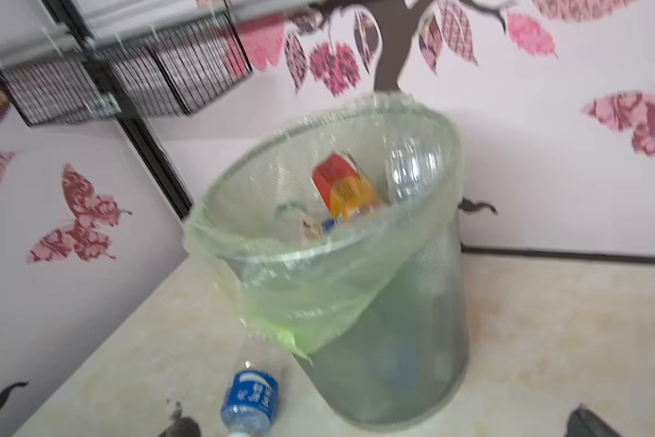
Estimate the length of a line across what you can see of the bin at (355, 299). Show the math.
Physical size ~ 35.2 cm
Opposite edges: (279, 133), (462, 374)
Apparent size = sqrt((462 - 279)**2 + (374 - 133)**2) = 303 px
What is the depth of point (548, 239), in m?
0.617
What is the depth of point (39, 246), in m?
0.654
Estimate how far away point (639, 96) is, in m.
0.472
